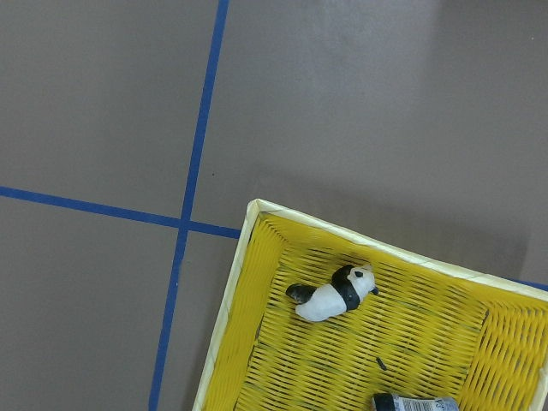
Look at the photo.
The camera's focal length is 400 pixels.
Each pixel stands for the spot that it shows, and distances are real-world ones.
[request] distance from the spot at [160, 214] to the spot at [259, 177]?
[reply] 110 mm
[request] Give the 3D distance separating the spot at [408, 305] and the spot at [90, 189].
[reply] 350 mm
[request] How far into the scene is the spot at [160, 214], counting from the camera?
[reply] 414 mm
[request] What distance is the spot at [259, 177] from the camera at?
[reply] 409 mm
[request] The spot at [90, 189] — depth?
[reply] 414 mm
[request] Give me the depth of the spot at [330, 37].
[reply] 401 mm
